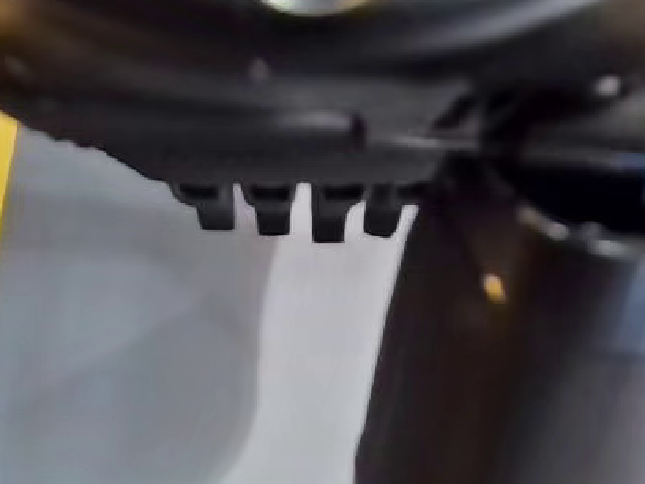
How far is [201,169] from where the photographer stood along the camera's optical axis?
0.063 metres

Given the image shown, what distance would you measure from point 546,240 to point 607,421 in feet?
0.064

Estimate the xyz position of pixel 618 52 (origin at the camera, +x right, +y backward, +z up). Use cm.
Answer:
(2.9, -5.3, 1.8)

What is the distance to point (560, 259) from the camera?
0.155 feet

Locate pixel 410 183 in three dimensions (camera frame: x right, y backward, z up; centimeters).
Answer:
(1.3, -7.2, 0.8)

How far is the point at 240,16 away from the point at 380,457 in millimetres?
58

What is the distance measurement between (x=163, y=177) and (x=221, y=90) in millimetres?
20

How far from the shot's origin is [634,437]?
0.049m

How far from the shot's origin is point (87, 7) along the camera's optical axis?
0.148ft

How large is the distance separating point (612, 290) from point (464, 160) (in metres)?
0.023

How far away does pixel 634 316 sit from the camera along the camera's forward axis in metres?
0.046

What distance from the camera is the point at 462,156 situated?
0.062 m

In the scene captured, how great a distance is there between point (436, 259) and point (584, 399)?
2.1 centimetres

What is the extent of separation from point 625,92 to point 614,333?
0.087 feet

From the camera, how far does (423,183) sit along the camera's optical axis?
69 millimetres

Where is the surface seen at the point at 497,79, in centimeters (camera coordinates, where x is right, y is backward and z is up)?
(1.8, -5.3, 1.6)

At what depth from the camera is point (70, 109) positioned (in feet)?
0.163

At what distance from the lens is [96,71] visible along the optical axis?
0.048 m
